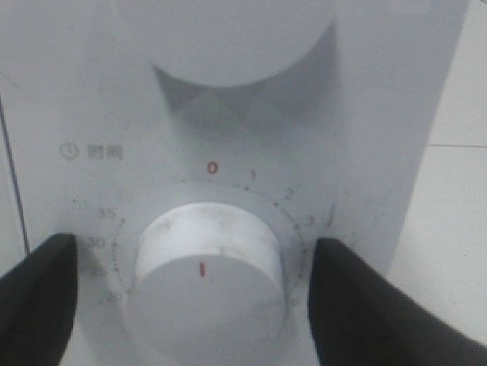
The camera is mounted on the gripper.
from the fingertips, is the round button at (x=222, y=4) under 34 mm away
No

